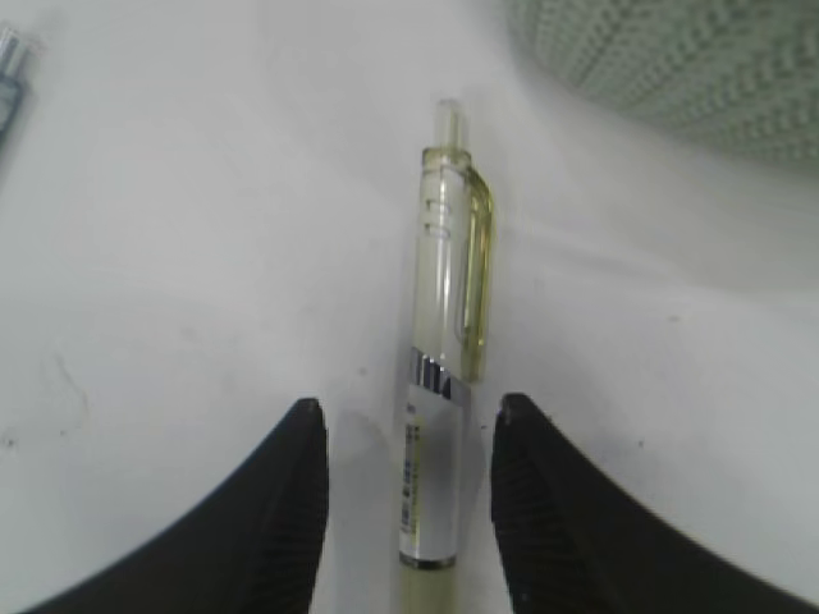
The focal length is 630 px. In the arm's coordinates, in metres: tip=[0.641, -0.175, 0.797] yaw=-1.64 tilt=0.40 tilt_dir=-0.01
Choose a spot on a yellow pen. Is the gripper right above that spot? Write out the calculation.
Yellow pen: pixel (443, 344)
Spot straight below the gripper: (405, 406)
Offset right in the picture ≈ 0.007 m
Offset up in the picture ≈ 0.013 m
Picture right, in the arm's axes = (cos(yaw), sin(yaw)) = (cos(-1.64), sin(-1.64)) = (-0.069, -0.998)
Picture up, in the arm's axes = (-sin(yaw), cos(yaw)) = (0.998, -0.069)
Move = offset right × picture right + offset up × picture up = 0.007 × (-0.069, -0.998) + 0.013 × (0.998, -0.069) = (0.012, -0.008) m
Target = tip + move = (0.641, -0.175) + (0.012, -0.008) = (0.653, -0.183) m
Length of the move = √(0.012² + (-0.008)²) = 0.014 m
Lined up (within 0.02 m)? 0.014 < 0.02, so yes
